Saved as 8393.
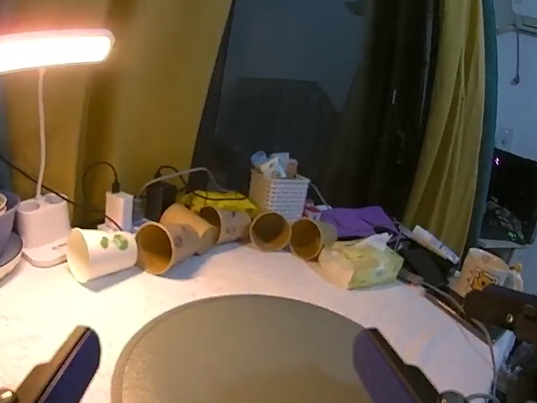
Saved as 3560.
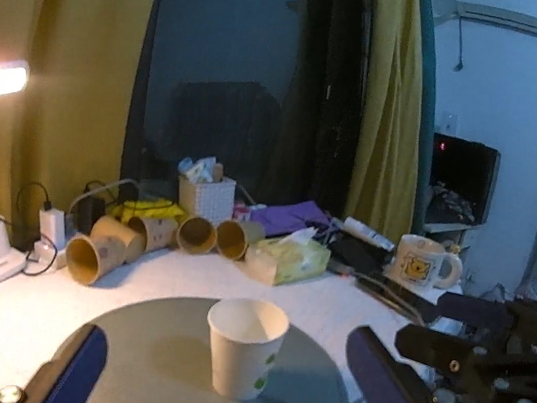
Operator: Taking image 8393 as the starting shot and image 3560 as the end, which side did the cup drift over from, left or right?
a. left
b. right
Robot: a. left
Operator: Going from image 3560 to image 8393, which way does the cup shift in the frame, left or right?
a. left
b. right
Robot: a. left
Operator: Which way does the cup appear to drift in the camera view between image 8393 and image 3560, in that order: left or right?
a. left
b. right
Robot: b. right
